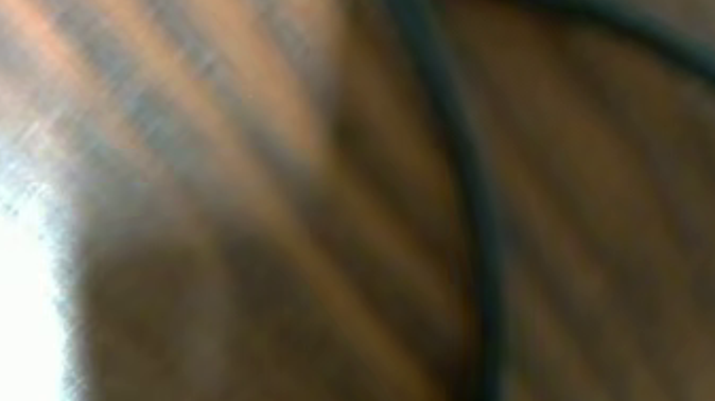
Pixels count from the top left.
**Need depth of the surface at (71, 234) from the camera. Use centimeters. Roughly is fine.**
9 cm.

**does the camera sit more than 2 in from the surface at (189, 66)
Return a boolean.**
True

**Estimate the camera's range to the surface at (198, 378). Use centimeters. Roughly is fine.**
9 cm.

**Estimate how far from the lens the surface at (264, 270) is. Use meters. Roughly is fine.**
0.09 m.

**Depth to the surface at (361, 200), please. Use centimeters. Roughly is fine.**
9 cm.

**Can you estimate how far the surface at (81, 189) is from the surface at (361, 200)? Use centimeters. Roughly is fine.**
3 cm.

